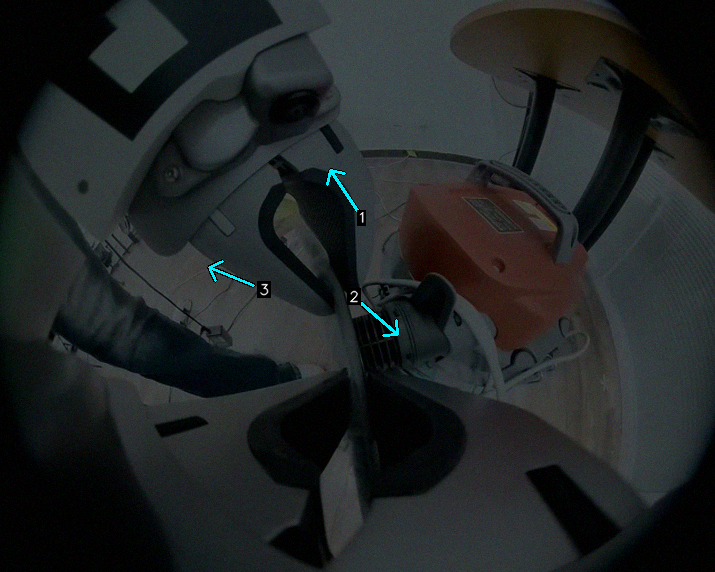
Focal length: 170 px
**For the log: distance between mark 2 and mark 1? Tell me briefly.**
Straight line: 115 millimeters.

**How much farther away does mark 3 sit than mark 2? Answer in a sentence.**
That's about 705 millimeters.

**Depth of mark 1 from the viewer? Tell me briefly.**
Somewhere near 76 millimeters.

